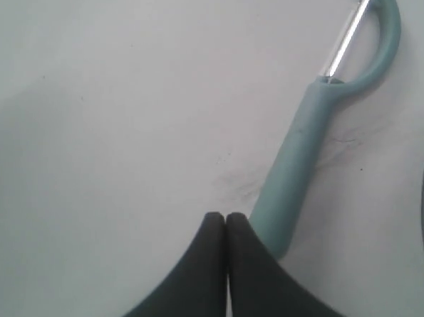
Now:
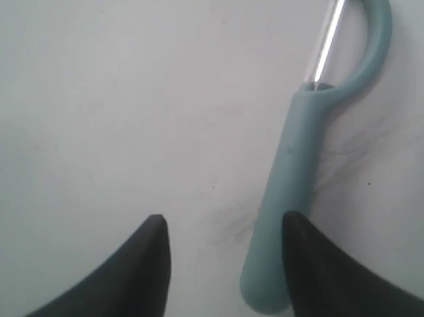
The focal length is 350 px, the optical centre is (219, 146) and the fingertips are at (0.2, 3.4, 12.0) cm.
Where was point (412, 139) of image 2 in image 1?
[403, 137]
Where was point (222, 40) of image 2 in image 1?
[253, 30]
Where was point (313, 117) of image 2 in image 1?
[323, 105]
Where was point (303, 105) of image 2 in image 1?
[317, 94]
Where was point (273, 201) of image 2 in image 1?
[280, 170]
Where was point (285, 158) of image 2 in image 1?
[296, 136]
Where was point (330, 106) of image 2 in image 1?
[339, 99]
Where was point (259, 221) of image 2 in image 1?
[265, 187]
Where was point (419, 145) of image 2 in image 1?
[408, 142]
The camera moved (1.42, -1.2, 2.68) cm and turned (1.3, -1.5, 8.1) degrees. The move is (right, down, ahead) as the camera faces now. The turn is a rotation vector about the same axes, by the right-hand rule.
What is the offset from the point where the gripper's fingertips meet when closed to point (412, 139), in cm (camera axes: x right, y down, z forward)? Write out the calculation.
In image 1: (403, 137)
Lens distortion: small
Corrected for the turn = (403, 137) rotated by (-1.3, 1.5, -8.1) degrees = (412, 118)
Disparity in y = 118 − 139 = -21 px
Pixels from centre = 118 − 146 = -28 px
Depth = (focal length × move down − pixels from centre × move ahead) ÷ disparity = (350 × (-1.2) − (-28) × 2.68) ÷ (-21) = (-420 − (-75.04)) ÷ (-21) = -344.96 ÷ (-21) = 16.4 cm
Right of the camera = (x − centre x) × depth ÷ focal length = (412 − 219) × 16.4 ÷ 350 = 9.0 cm
Down from the camera = (y − centre y) × depth ÷ focal length = (139 − 146) × 16.4 ÷ 350 = -0.3 cm
Offset = (right, down, depth) − fingertips = (9.0, -0.3, 16.4) − (0.2, 3.4, 12.0) = (8.8, -3.7, 4.4) cm
Would the fingertips close on that exact spot? no
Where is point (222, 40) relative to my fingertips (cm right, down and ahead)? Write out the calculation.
In image 1: (253, 30)
Lens distortion: small
Corrected for the turn = (253, 30) rotated by (-1.3, 1.5, -8.1) degrees = (246, 34)
Disparity in x = 246 − 222 = 24 px
Pixels from centre = 246 − 219 = 27 px
Depth = (focal length × move right − pixels from centre × move ahead) ÷ disparity = (350 × 1.42 − 27 × 2.68) ÷ 24 = (497 − 72.36) ÷ 24 = 424.64 ÷ 24 = 17.7 cm
Right of the camera = (x − centre x) × depth ÷ focal length = (222 − 219) × 17.7 ÷ 350 = 0.2 cm
Down from the camera = (y − centre y) × depth ÷ focal length = (40 − 146) × 17.7 ÷ 350 = -5.4 cm
Offset = (right, down, depth) − fingertips = (0.2, -5.4, 17.7) − (0.2, 3.4, 12.0) = (0.0, -8.8, 5.7) cm
Would the fingertips close on that exact spot? no
